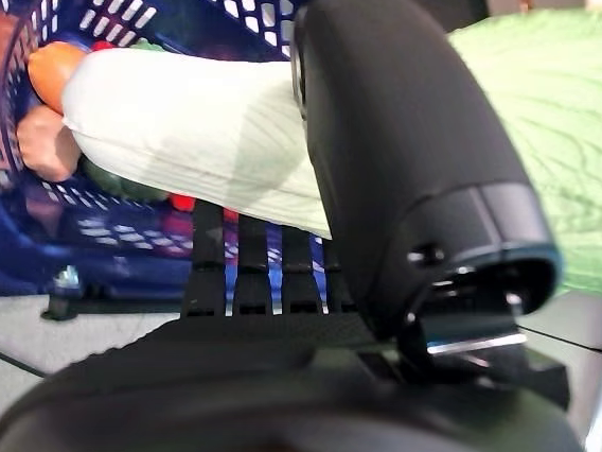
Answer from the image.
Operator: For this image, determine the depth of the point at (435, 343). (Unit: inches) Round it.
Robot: around 2 in
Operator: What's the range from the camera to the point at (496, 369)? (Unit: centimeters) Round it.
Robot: around 5 cm
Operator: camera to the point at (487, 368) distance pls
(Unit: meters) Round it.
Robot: around 0.05 m
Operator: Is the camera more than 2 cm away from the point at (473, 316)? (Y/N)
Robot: Y
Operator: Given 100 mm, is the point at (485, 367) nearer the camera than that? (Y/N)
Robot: Y
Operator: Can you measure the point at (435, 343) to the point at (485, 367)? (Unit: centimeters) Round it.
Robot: around 1 cm
